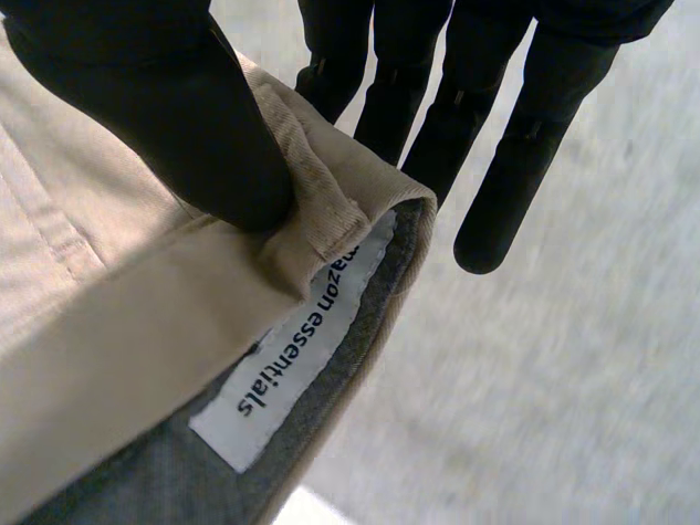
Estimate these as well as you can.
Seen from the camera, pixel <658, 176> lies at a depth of 21 in.
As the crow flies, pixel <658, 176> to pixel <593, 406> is 11 in.
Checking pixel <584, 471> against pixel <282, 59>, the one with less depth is pixel <584, 471>.
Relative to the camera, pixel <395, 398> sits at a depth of 23 in.
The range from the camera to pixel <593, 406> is 21 in.
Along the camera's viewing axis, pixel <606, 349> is 21 in out.
